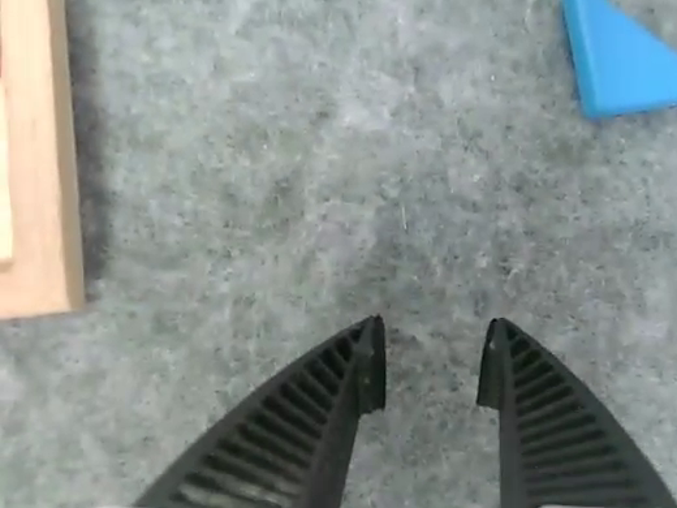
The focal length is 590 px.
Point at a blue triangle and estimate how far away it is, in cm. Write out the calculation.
Pixel: (628, 57)
Edges: (583, 113), (647, 30)
Span in pixels = √((647 - 583)² + (113 - 30)²) = 105 px
True span ≈ 2.5 cm
Distance from the camera = focal length · true span / span in pixels = 590 · 2.5 / 105 = 14.0 cm
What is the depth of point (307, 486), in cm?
8.4
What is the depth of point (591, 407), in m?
0.100
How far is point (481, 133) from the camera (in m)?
0.148
